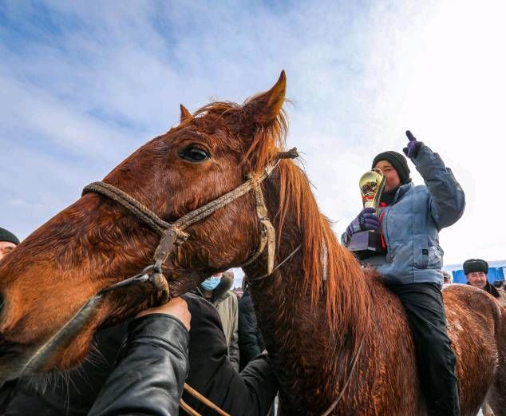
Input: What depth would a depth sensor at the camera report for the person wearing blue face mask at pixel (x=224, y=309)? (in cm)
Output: Depth: 269 cm.
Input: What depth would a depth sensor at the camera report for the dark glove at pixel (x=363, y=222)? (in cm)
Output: Depth: 168 cm.
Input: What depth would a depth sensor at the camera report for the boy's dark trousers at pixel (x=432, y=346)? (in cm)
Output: Depth: 137 cm.
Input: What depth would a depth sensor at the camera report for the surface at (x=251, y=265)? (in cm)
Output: Depth: 120 cm.
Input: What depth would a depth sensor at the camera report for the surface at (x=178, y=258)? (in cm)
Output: Depth: 104 cm.
